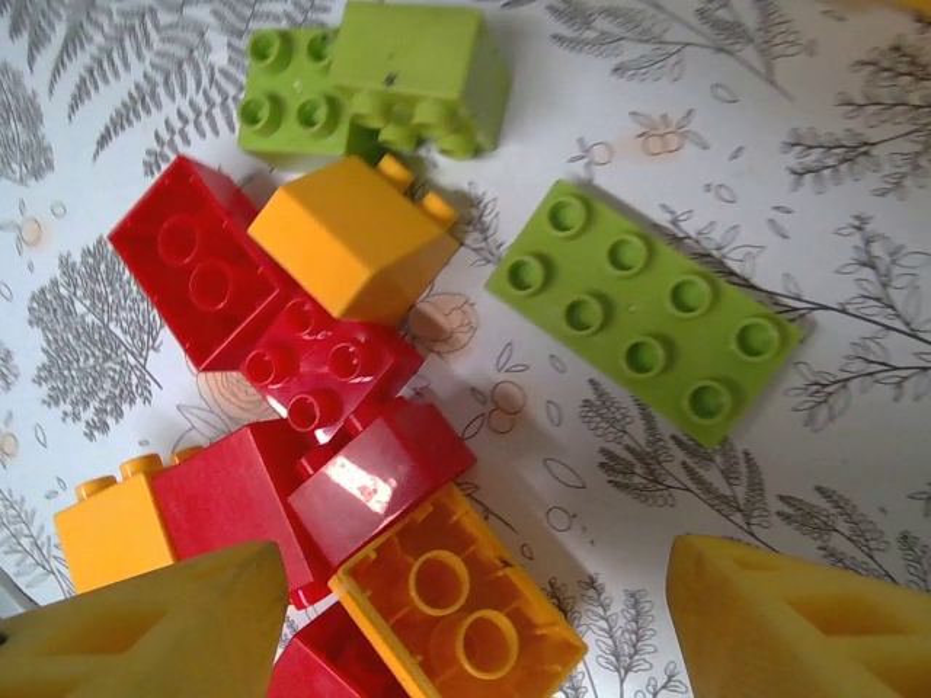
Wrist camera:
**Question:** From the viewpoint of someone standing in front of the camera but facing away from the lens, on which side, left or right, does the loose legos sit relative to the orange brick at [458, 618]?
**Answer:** Left.

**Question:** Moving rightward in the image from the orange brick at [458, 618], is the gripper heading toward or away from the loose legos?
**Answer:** Away from.

